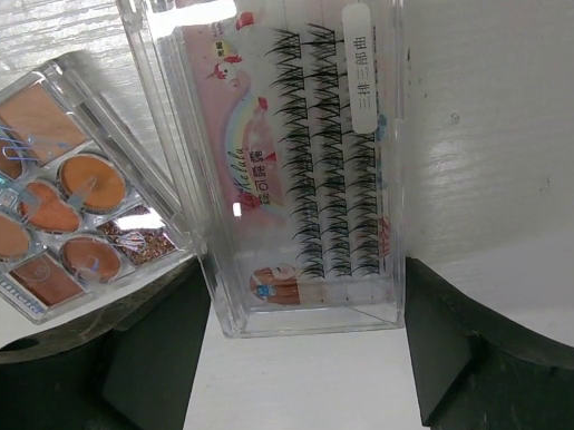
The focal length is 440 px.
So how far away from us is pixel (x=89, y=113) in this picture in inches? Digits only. 4.9
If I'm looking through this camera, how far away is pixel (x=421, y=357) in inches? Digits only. 4.5
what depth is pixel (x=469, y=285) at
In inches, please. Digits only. 5.8
